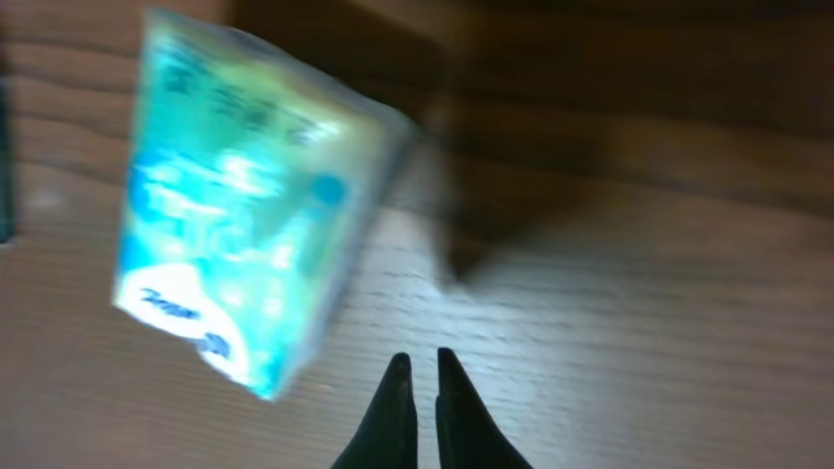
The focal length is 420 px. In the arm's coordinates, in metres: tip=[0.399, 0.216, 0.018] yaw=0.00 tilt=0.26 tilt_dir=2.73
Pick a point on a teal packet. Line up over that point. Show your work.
Teal packet: at (267, 149)
Going straight down, the gripper lands at: (435, 327)
Error right in the picture ≈ -0.026 m
Error up in the picture ≈ 0.053 m
Picture right, in the arm's axes = (cos(yaw), sin(yaw)) = (cos(0.00), sin(0.00)) = (1.000, 0.000)
Picture up, in the arm's axes = (-sin(yaw), cos(yaw)) = (0.000, 1.000)
Move = error right × picture right + error up × picture up = -0.026 × (1.000, 0.000) + 0.053 × (0.000, 1.000) = (-0.026, 0.053) m
Goal = tip + move = (0.399, 0.216) + (-0.026, 0.053) = (0.373, 0.269) m
Length of the move = √((-0.026)² + 0.053²) = 0.059 m
Lined up to begin with (within 0.02 m)? 0.059 ≥ 0.02, so no
